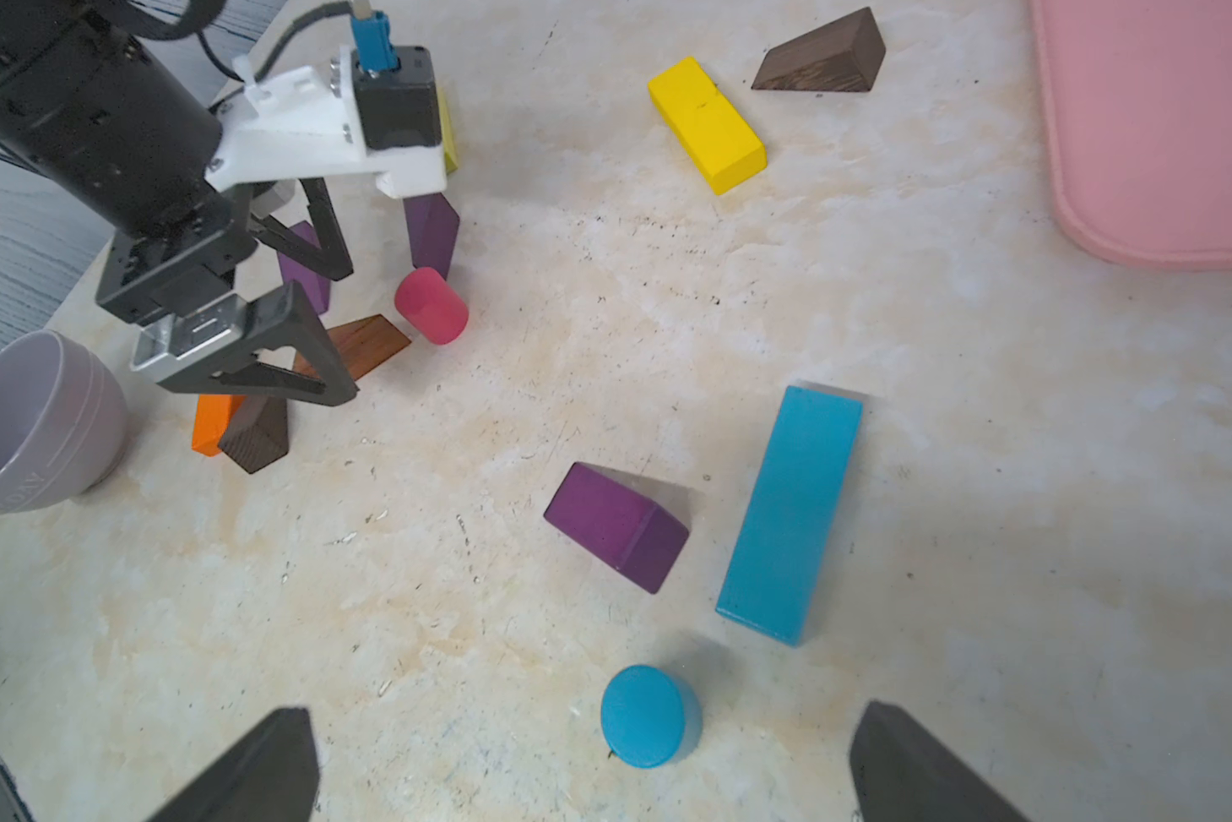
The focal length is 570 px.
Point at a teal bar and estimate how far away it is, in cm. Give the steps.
Pixel: (765, 598)
Edge pixels: (756, 630), (822, 392)
Span in pixels = √((822 − 756)² + (630 − 392)²) = 247 px
Real span ≈ 8.8 cm
Depth = focal length × real span / span in pixels = 570 × 8.8 / 247 = 20.3 cm
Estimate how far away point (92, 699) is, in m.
0.32
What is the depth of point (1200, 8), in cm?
24.2
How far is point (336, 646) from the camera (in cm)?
27.5
